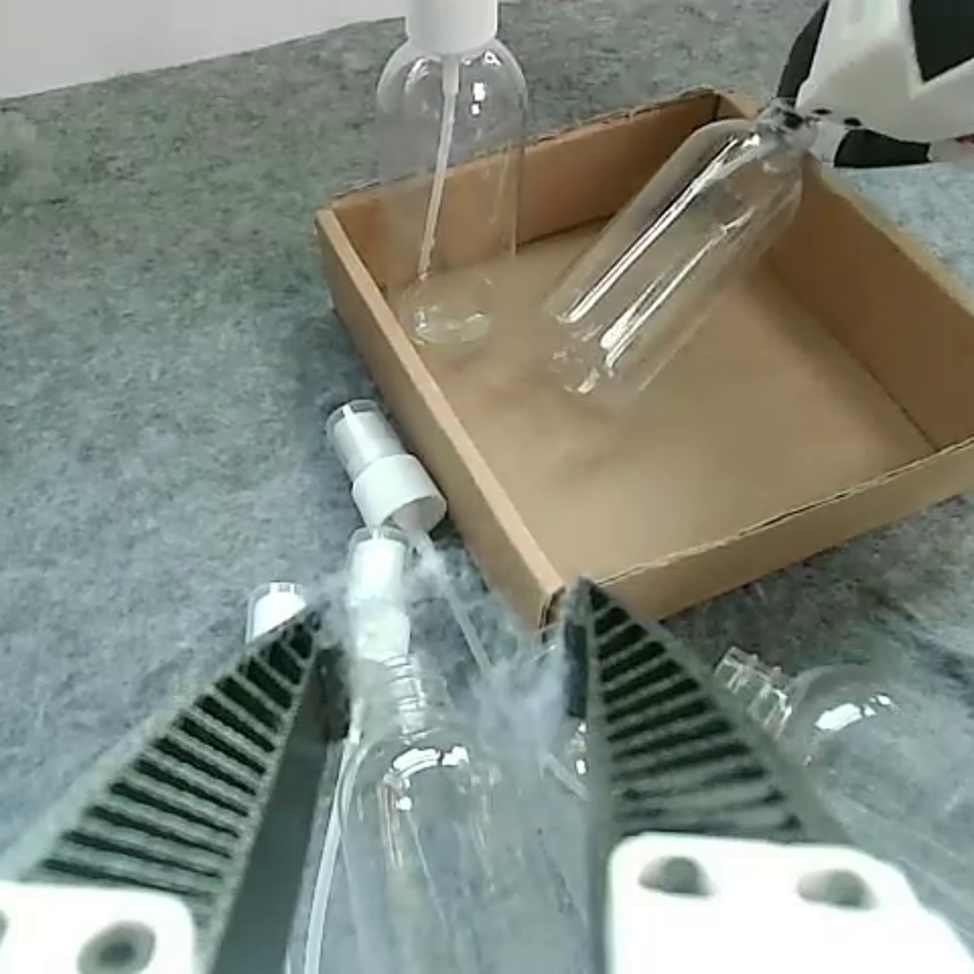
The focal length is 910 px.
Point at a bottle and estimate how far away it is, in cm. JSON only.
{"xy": [451, 90], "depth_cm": 23.1}
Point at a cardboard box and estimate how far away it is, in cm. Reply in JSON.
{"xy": [849, 394], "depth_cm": 28.6}
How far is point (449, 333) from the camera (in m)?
0.305
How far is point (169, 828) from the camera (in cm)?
9.0
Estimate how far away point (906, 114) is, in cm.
24.8
